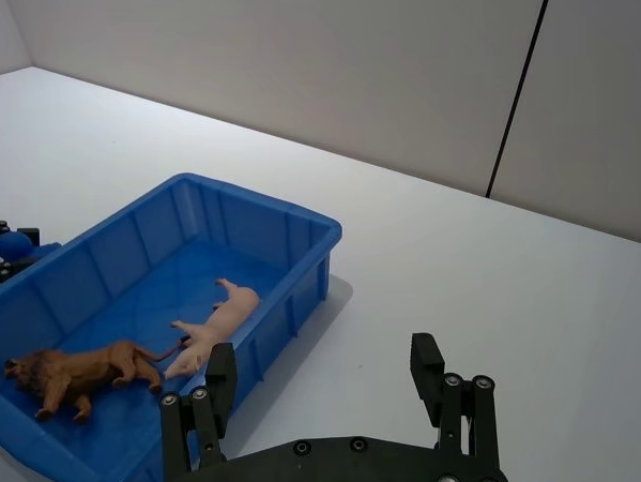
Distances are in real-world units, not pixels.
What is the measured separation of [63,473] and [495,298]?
0.340 meters

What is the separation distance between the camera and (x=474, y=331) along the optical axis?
350 mm

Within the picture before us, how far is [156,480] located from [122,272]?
0.630 feet

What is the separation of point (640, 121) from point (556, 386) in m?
0.260

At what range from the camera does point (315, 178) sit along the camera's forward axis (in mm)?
539

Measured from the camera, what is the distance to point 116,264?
0.356m

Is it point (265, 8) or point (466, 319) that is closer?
point (466, 319)

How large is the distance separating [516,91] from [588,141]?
8.6 centimetres

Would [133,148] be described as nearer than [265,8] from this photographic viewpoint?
No

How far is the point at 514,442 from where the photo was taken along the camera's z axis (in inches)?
10.93

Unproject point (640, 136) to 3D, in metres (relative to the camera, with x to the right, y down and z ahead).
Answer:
(0.298, -0.097, 0.397)

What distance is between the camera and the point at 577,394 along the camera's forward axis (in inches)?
12.03

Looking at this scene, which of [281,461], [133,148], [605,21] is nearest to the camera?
[281,461]

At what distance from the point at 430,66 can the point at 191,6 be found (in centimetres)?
36.0

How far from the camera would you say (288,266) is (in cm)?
39.3

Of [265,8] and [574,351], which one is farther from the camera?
[265,8]

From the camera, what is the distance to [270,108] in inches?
24.42

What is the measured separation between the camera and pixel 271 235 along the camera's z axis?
38.3 cm

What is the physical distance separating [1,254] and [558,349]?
0.481 metres

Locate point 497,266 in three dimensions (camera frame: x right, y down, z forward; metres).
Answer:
(0.172, 0.025, 0.413)

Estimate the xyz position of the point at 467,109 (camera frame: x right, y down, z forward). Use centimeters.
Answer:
(16.3, -14.6, 47.3)

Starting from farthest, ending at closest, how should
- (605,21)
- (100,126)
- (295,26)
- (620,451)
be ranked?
(100,126) → (295,26) → (605,21) → (620,451)

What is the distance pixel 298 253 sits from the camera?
0.377 meters
